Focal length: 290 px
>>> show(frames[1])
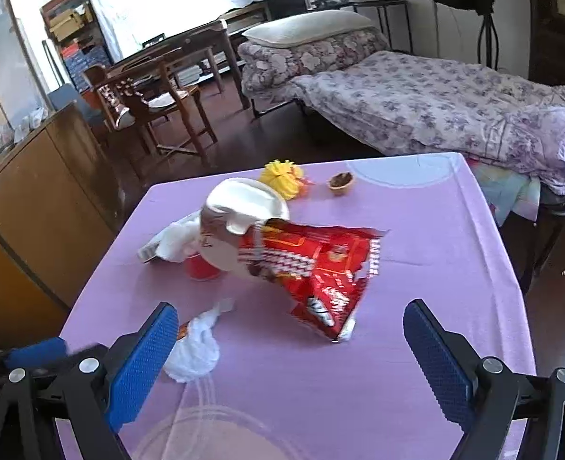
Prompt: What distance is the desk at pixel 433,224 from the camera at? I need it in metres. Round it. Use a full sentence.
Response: From the viewpoint of this photo, the desk at pixel 433,224 is 0.25m away.

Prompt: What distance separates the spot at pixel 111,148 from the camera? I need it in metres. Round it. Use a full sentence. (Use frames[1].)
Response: As far as I can tell, the spot at pixel 111,148 is 2.36m from the camera.

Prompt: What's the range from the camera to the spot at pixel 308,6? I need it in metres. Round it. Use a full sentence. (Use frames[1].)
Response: The camera is separated from the spot at pixel 308,6 by 2.27m.

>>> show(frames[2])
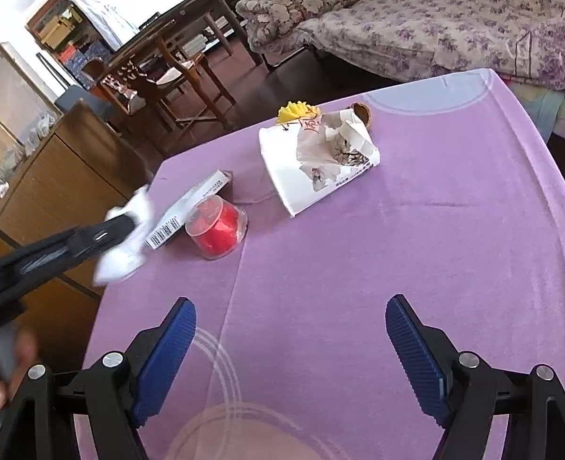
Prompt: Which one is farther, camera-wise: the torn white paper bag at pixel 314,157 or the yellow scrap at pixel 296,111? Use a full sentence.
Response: Comparing the yellow scrap at pixel 296,111 and the torn white paper bag at pixel 314,157, the more distant object is the yellow scrap.

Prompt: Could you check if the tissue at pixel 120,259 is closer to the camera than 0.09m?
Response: No

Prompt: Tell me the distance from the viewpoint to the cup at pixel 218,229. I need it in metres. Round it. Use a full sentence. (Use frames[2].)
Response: The camera depth at the cup at pixel 218,229 is 0.24m.

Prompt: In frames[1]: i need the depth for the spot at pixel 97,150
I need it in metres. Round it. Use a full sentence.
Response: From where the picture was taken, the spot at pixel 97,150 is about 1.36m away.

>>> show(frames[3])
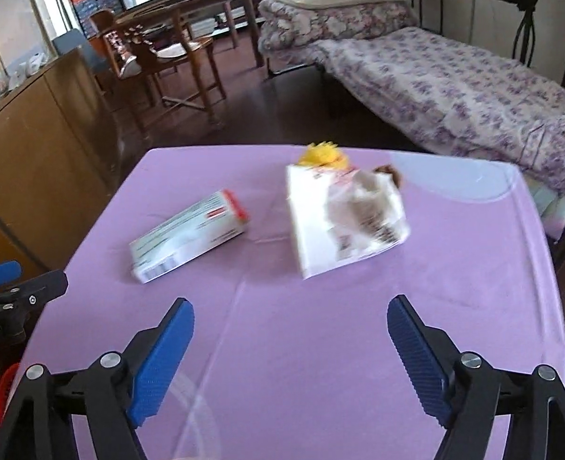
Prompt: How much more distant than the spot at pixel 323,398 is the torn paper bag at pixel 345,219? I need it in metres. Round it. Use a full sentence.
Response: Subtracting the depth of the spot at pixel 323,398 from that of the torn paper bag at pixel 345,219 gives 0.05m.

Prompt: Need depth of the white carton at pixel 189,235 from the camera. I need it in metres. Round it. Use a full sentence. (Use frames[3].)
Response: The estimated depth of the white carton at pixel 189,235 from the camera is 0.23m.

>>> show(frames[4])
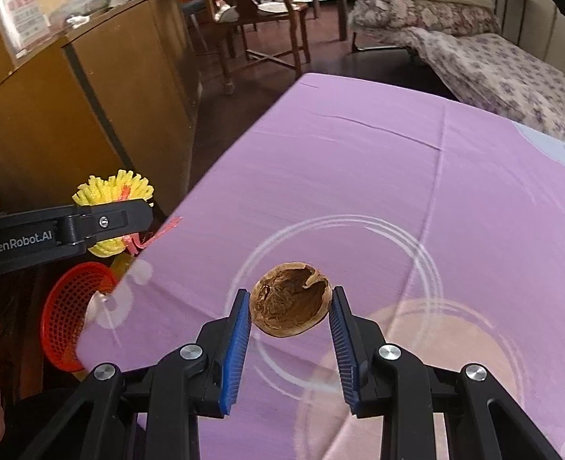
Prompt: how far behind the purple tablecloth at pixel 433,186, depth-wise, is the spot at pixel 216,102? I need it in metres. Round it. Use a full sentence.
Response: Compared with the purple tablecloth at pixel 433,186, the spot at pixel 216,102 is farther from the lens by 1.18m.

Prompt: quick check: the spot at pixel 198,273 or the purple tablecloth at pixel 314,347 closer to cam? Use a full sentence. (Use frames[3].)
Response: The spot at pixel 198,273 and the purple tablecloth at pixel 314,347 differ in depth, and the closer of them is the purple tablecloth at pixel 314,347.

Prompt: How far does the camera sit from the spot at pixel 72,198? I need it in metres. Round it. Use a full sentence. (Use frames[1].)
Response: The distance from the camera to the spot at pixel 72,198 is 0.87m.

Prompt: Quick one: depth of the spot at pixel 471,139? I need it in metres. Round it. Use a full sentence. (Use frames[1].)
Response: Measured from the camera, the spot at pixel 471,139 is 0.56m away.

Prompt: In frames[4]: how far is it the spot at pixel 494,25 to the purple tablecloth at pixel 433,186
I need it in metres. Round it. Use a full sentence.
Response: distance from the spot at pixel 494,25 to the purple tablecloth at pixel 433,186 is roughly 1.66m

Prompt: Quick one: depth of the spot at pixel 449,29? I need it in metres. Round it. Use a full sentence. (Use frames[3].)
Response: The spot at pixel 449,29 has a depth from the camera of 1.23m.

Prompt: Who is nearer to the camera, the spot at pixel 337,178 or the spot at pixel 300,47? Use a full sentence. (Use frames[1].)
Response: Checking the spot at pixel 337,178 against the spot at pixel 300,47, the one with less depth is the spot at pixel 337,178.

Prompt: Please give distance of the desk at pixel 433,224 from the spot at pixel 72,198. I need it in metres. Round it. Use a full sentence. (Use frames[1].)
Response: In the real scene, the desk at pixel 433,224 and the spot at pixel 72,198 are separated by 1.12m, point to point.

